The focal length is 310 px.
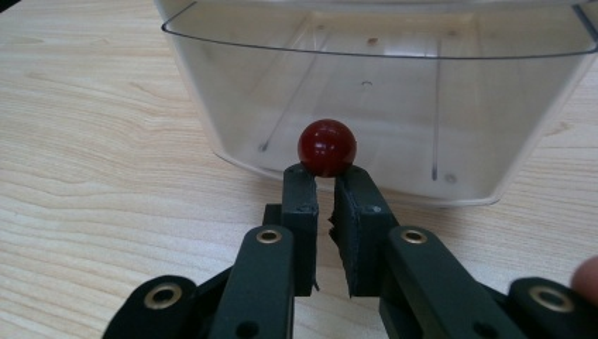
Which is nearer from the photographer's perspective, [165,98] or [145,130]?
[145,130]

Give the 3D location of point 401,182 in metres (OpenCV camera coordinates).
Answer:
(0.055, 0.007, 0.164)

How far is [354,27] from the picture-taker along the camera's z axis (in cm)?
26.2

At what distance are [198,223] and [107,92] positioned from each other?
6.43 inches

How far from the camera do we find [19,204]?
191 millimetres

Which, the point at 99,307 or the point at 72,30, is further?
the point at 72,30

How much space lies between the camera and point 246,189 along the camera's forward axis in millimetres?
175

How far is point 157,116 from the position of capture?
0.738 ft

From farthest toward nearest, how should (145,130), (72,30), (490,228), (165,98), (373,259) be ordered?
(72,30), (165,98), (145,130), (490,228), (373,259)

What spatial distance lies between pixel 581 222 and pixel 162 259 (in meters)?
0.201

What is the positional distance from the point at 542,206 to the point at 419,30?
164 mm

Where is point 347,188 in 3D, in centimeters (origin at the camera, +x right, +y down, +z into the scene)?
(1.4, 0.6, 9.0)

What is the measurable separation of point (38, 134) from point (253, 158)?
0.175m

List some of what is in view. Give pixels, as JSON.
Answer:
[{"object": "red drawer knob", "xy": [325, 146]}]

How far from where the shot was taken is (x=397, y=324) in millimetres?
66

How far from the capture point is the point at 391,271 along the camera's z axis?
0.071m

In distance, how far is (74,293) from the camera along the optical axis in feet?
0.494

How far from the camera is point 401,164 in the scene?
0.561ft
